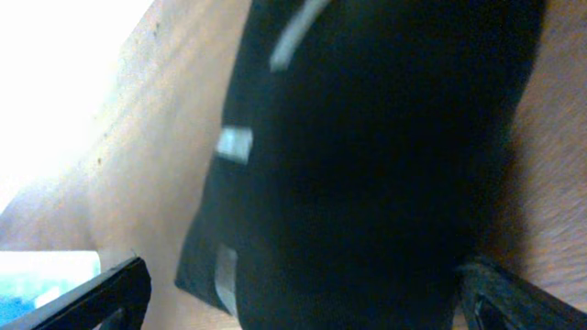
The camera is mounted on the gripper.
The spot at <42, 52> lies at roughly 37.6 cm from the camera.
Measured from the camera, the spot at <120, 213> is 32.4 cm away.
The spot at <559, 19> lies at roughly 11.0 cm from the camera.
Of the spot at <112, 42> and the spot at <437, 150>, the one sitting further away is the spot at <112, 42>.
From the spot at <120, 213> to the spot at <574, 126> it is 36.8 cm.
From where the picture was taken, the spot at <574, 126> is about 10.4 cm away.
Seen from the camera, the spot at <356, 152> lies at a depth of 14.0 cm.
